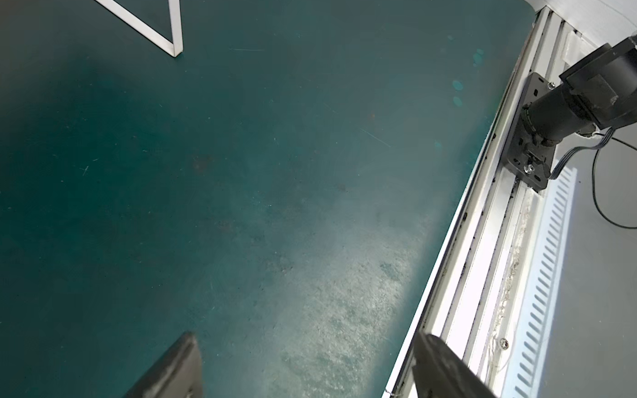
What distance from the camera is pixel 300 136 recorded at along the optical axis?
33.9 cm

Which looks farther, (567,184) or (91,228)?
(567,184)

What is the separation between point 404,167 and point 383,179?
0.03m

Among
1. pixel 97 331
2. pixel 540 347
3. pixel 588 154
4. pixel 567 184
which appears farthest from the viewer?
pixel 588 154

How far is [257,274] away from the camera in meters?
0.28

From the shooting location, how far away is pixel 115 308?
0.24 m

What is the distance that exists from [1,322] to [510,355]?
44.5 cm

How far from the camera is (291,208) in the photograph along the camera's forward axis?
31.2cm

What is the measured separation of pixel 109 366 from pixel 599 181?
25.39 inches

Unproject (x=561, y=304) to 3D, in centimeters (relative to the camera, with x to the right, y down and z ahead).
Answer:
(28.8, 11.6, 37.9)

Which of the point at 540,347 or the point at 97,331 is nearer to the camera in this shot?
the point at 97,331

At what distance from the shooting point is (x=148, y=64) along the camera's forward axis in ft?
1.01

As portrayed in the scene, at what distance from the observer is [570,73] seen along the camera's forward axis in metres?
0.37

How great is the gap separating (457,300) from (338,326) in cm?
13.8

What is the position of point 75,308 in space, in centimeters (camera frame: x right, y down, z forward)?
(-18.5, 7.8, 23.5)

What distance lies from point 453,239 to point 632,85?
0.24 m

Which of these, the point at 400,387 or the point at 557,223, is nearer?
the point at 400,387

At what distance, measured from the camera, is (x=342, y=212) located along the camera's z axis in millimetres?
328

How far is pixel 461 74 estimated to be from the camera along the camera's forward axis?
453 mm

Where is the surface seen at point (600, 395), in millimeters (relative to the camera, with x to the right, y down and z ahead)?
(309, 200, 359)

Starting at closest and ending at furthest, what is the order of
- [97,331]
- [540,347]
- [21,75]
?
[97,331] < [21,75] < [540,347]

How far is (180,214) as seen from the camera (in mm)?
277

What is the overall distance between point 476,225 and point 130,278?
1.212 ft
